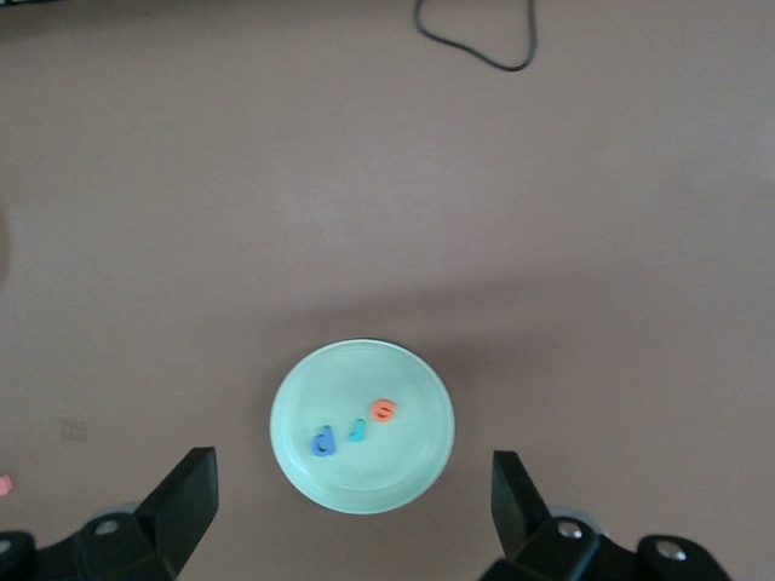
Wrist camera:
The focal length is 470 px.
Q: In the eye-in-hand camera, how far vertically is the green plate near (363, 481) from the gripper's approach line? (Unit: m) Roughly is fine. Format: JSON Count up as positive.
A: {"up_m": -0.20}
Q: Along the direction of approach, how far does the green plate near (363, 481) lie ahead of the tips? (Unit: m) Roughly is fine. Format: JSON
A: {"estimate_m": 0.35}
